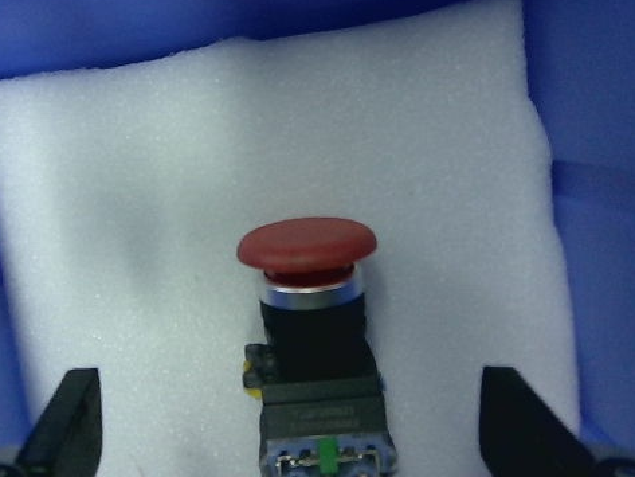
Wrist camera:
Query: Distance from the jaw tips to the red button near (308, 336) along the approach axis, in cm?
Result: Something like 0.6 cm.
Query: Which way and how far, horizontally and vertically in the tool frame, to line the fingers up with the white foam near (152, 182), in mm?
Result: The alignment correction needed for the white foam near (152, 182) in the tool frame is 42 mm left and 46 mm up.
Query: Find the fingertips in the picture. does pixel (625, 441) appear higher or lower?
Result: In the picture, pixel (625, 441) appears lower than the fingertips.
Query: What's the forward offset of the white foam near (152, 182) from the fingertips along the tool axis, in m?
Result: 0.038 m more.
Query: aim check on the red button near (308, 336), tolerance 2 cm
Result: Yes.
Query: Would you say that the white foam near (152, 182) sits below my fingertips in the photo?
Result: No.
